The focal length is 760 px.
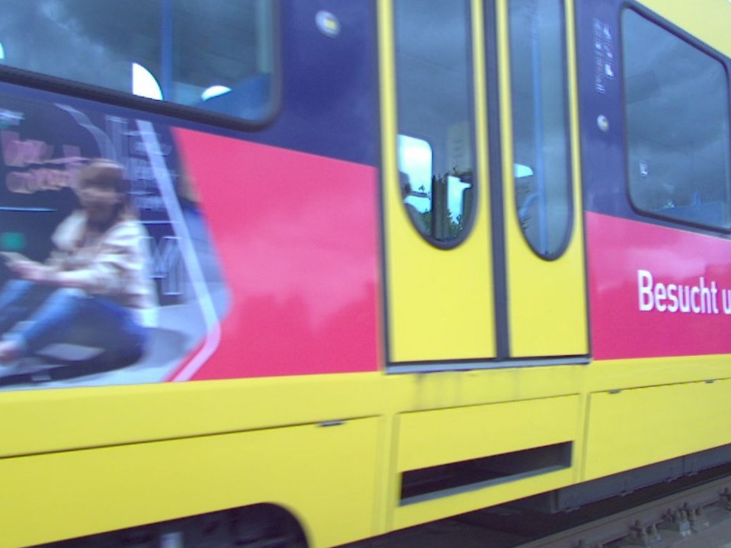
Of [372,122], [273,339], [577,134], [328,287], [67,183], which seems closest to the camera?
[67,183]

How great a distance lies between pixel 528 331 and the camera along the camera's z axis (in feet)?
11.0

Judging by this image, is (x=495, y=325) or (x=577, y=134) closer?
(x=495, y=325)

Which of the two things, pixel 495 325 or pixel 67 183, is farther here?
pixel 495 325

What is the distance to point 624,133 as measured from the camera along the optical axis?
4059mm

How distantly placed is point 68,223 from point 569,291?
7.94 feet

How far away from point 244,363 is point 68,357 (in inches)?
22.8

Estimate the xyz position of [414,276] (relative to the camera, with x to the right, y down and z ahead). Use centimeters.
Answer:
(18, 1, 288)

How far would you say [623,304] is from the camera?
3.97m

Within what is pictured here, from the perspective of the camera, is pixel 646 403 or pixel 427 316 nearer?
pixel 427 316

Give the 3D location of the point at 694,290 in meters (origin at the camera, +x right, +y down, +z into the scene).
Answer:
(1.91, 0.10, 4.60)

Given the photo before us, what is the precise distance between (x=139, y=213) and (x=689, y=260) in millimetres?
3563

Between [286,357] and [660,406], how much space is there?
2.64 meters

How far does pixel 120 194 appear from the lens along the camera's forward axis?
204 cm

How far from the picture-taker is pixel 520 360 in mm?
3283

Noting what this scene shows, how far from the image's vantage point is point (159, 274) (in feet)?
7.11

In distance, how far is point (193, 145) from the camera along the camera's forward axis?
225cm

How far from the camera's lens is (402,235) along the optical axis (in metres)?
2.82

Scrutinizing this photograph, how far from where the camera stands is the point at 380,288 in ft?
9.02

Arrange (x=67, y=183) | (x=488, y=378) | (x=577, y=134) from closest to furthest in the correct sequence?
1. (x=67, y=183)
2. (x=488, y=378)
3. (x=577, y=134)

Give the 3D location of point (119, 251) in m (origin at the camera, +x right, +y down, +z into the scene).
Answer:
(-0.68, -0.06, 2.05)

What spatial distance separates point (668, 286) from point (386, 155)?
7.62ft

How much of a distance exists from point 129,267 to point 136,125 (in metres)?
0.38
